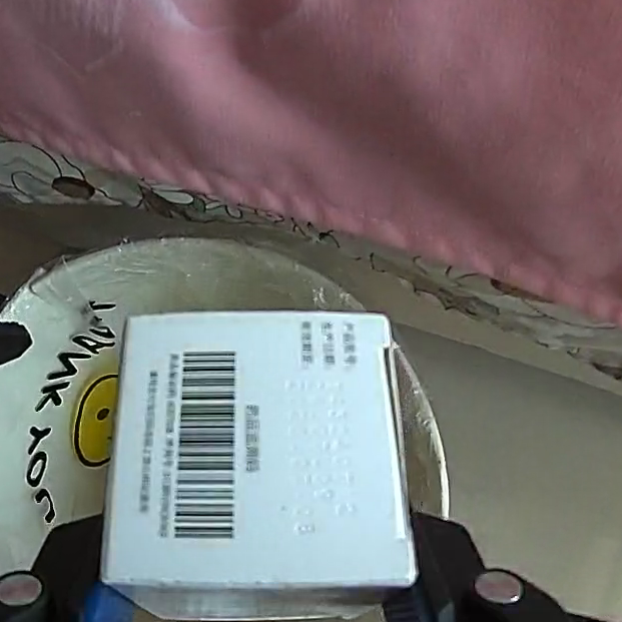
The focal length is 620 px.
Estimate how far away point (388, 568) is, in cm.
7.6
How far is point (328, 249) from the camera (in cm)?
30.9
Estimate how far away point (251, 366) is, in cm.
9.2
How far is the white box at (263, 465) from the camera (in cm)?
8.7
